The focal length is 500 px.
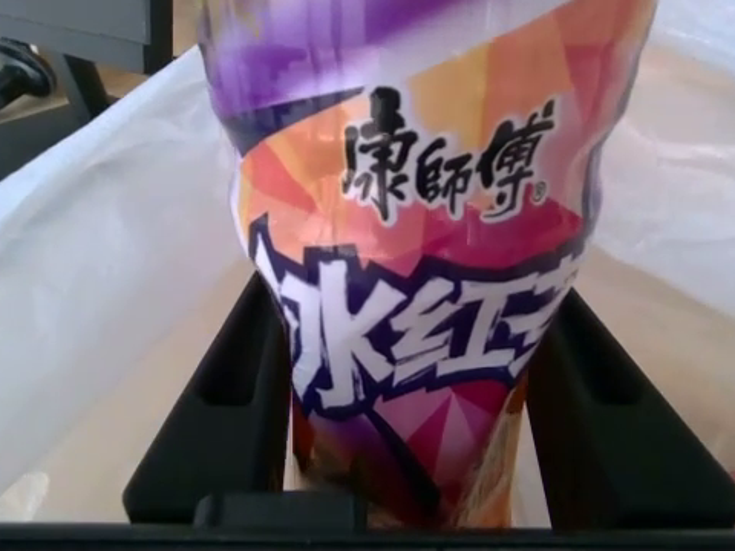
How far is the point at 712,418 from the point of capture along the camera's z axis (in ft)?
0.549

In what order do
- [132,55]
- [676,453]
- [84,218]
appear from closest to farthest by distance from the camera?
1. [676,453]
2. [84,218]
3. [132,55]

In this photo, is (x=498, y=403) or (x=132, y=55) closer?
(x=498, y=403)

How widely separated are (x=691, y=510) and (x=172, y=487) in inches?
2.65

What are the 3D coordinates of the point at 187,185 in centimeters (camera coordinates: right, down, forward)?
(-4.1, -2.0, 11.4)

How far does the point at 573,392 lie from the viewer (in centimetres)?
8.1

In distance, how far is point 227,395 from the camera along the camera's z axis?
0.085 m

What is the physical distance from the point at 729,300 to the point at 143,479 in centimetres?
13.6

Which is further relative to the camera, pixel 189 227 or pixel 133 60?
pixel 133 60

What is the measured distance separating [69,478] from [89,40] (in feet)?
0.799

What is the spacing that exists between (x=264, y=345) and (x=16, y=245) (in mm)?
49

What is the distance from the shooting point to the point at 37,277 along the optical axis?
3.77 inches

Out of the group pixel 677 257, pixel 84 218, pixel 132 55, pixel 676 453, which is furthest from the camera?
pixel 132 55

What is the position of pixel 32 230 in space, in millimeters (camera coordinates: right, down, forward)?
(-62, -8, 93)

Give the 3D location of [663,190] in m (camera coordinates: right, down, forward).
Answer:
(0.070, -0.020, 0.118)

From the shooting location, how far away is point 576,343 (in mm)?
91

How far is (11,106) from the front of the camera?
0.577 meters

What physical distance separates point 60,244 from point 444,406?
7.9 centimetres

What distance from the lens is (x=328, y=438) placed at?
3.32 inches

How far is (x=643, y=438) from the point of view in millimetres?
73

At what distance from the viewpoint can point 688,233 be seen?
120 millimetres

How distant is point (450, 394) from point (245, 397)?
1.35 inches

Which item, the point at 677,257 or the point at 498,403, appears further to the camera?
the point at 677,257
